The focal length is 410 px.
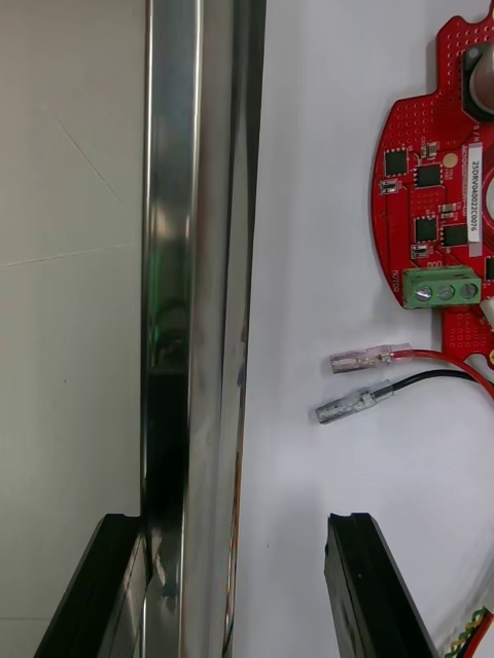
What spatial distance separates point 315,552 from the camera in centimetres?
13.1

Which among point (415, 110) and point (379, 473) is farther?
point (379, 473)

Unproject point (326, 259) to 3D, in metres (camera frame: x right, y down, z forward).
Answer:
(0.024, -0.019, 0.111)

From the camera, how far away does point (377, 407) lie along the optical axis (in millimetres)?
119

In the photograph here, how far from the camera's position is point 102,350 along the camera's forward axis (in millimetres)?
125

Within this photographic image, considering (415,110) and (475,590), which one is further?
(475,590)

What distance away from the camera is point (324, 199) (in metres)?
0.108

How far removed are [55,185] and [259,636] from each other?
0.530 feet

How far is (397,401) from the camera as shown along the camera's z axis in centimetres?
11.9

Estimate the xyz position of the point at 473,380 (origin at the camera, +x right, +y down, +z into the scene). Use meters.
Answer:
(0.068, 0.015, 0.116)

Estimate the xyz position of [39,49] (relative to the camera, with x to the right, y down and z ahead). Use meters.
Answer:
(-0.054, -0.076, 0.109)

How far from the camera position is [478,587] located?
0.130 m

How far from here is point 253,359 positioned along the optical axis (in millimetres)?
118

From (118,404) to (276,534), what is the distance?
0.066 meters

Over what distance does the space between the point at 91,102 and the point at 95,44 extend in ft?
0.047

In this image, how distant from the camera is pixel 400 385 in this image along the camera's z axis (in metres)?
0.118

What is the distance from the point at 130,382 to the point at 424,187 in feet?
0.333

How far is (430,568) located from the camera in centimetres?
13.0

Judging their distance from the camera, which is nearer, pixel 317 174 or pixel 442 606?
pixel 317 174

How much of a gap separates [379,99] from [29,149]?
0.095 m

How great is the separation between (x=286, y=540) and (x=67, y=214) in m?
0.122
